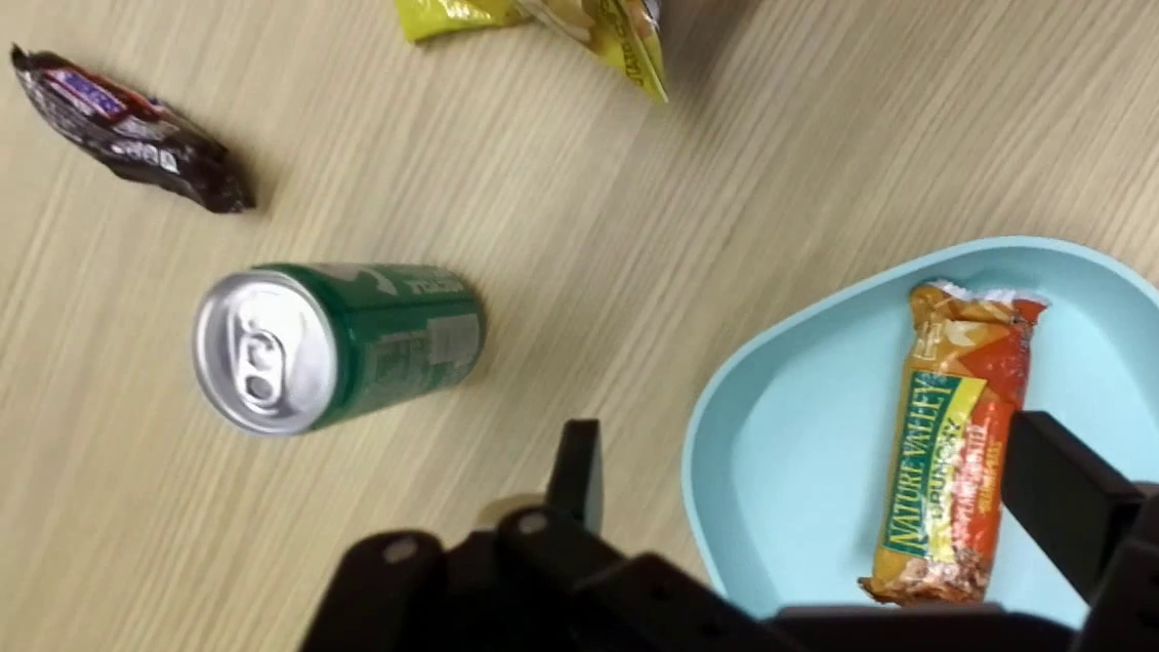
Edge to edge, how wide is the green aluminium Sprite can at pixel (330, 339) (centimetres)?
5.3 centimetres
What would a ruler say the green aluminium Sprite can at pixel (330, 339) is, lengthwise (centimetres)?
10.7 centimetres
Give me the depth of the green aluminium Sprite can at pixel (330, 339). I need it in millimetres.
232 millimetres
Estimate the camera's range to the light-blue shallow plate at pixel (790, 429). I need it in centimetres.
30.5 centimetres
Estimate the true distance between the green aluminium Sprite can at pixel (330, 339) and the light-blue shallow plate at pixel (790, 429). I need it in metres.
0.175 metres
